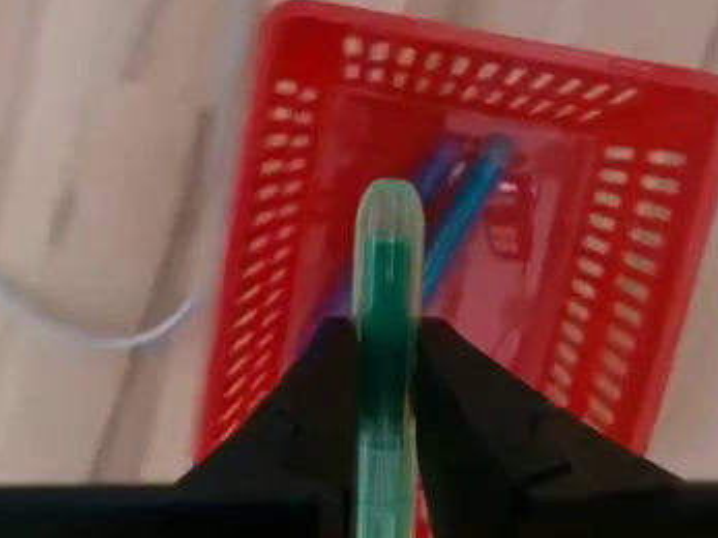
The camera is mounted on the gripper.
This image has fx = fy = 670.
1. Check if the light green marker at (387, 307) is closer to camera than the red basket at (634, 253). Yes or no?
yes
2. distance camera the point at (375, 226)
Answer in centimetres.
Roughly 9.8 cm from the viewpoint.
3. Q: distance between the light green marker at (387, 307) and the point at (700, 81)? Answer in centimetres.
It's about 10.3 cm.
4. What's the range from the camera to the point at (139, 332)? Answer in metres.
0.229 m from the camera.
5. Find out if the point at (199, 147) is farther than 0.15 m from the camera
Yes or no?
yes
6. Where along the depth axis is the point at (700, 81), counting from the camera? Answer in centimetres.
About 15.3 cm from the camera.
